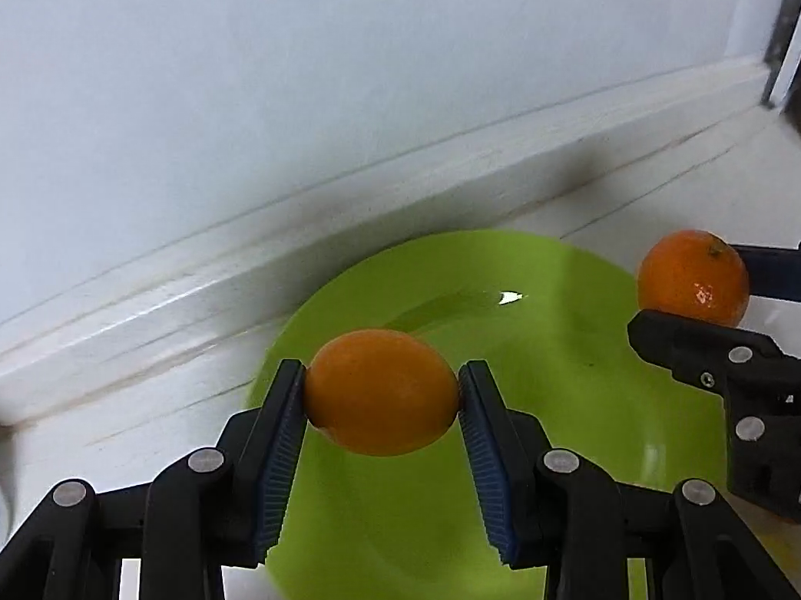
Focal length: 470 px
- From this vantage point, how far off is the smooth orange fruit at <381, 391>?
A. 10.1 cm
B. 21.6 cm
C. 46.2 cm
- A
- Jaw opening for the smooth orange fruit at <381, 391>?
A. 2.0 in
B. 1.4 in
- B
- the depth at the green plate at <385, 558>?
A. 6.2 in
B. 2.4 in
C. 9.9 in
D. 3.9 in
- A
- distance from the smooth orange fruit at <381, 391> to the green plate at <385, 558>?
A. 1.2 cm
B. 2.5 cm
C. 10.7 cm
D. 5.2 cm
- C
